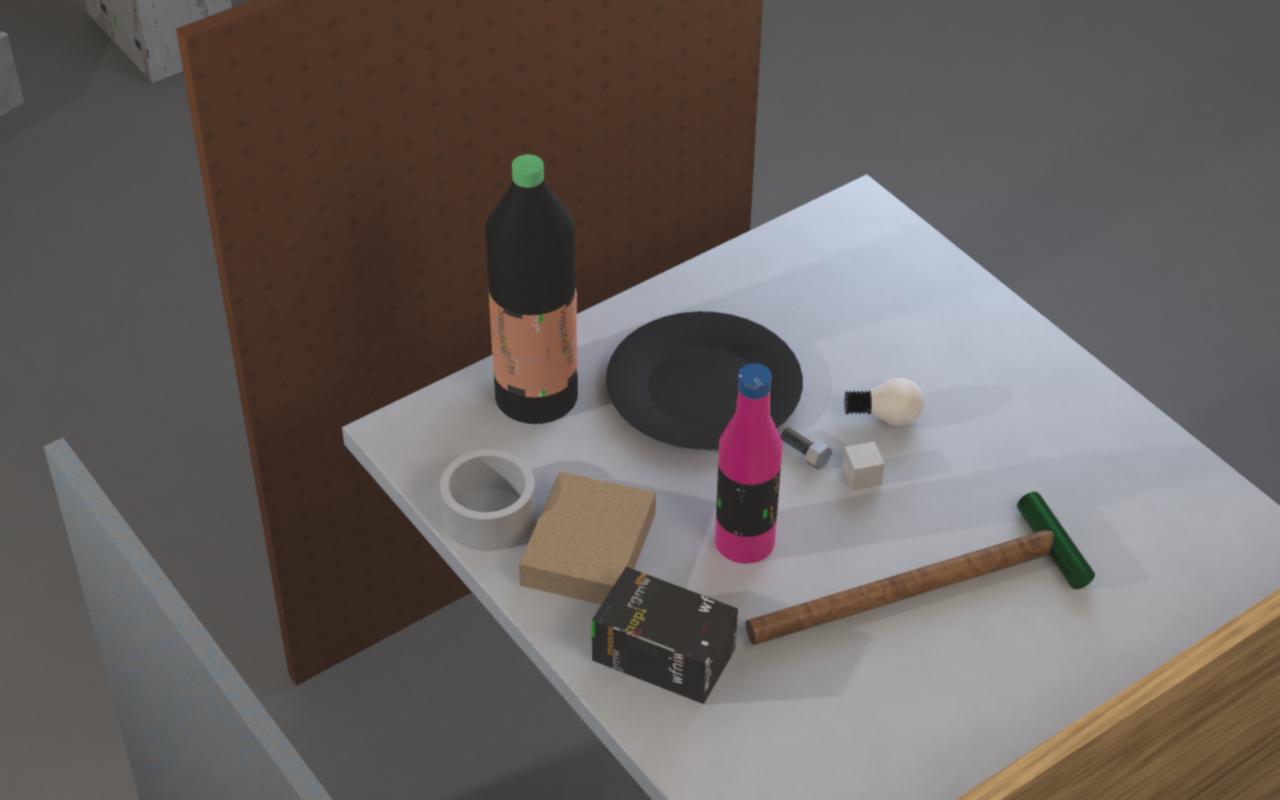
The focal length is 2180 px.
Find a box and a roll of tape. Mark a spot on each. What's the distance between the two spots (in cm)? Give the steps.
Box: at (664, 634), depth: about 200.0 cm
Roll of tape: at (484, 476), depth: about 219.7 cm
Difference across the image: about 22.6 cm
Depth difference = 219.7 - 200.0 = 19.7 cm
Total distance = sqrt(difference across the image^2 + depth difference^2) = sqrt(22.6^2 + 19.7^2) = 30.0 cm
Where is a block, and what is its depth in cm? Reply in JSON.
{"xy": [863, 466], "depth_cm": 219.1}
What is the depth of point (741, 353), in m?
2.34
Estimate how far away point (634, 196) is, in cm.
268.8
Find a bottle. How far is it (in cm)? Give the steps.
Pixel: (532, 298)
Opposite edges: (489, 290), (575, 288)
Size in pixels = sqrt((575 - 489)^2 + (290 - 288)^2) = 86 px
True size: about 8.5 cm
Depth = focal length * true size / size in pixels = 2180 * 8.5 / 86 = 215.5 cm
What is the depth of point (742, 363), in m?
2.33
